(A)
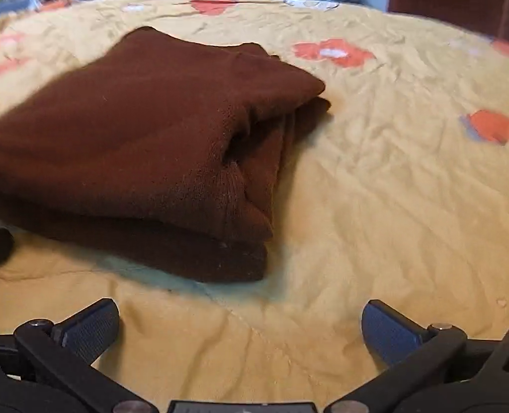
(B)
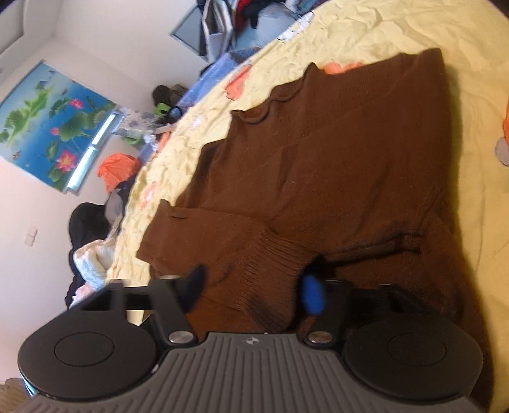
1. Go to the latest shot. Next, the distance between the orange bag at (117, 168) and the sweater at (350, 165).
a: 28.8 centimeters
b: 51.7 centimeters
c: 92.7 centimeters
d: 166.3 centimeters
d
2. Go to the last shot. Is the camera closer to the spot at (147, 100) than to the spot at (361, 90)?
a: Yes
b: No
b
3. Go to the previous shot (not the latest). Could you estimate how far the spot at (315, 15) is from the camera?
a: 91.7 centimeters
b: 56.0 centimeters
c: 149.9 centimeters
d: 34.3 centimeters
b
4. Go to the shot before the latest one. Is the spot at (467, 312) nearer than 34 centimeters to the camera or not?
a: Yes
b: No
a
